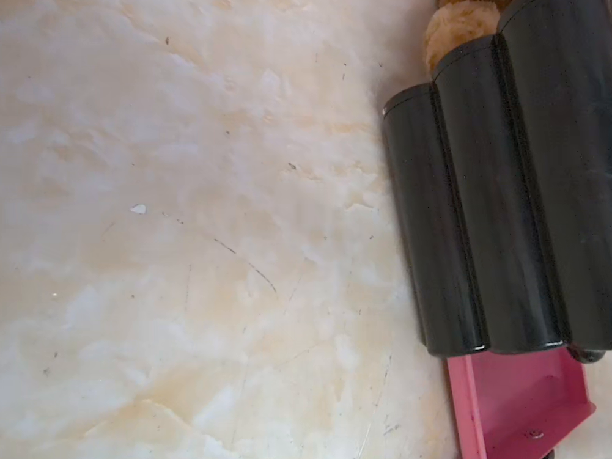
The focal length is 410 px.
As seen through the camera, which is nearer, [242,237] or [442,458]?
[242,237]

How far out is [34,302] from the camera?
8.65 inches

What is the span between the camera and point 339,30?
35.6 centimetres

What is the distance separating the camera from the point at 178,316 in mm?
245

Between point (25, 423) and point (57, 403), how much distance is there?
0.48 inches

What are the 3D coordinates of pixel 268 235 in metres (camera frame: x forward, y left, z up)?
(0.281, 0.022, -0.004)

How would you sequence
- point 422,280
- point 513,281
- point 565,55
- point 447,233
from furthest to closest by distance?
point 422,280
point 447,233
point 513,281
point 565,55

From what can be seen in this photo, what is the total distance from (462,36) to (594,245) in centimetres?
19.3

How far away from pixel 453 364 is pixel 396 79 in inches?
9.52

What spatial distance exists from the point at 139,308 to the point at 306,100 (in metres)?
0.177

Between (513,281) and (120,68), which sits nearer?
(513,281)

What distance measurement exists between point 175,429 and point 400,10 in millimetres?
381

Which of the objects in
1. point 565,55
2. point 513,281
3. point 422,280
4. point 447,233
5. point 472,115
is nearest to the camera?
point 565,55

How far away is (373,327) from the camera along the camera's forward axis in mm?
301

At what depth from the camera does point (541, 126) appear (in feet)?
0.690

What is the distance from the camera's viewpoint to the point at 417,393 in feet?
1.002

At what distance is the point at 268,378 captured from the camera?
0.845ft

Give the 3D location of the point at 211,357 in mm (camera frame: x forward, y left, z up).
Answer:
(247, 50, -69)

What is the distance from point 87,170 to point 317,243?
134mm

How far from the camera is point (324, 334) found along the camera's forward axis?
0.282m

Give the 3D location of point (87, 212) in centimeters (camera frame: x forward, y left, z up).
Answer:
(23.9, 10.6, 0.7)

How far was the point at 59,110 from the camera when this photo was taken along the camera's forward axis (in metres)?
0.246

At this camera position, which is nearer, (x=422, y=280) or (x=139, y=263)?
(x=139, y=263)
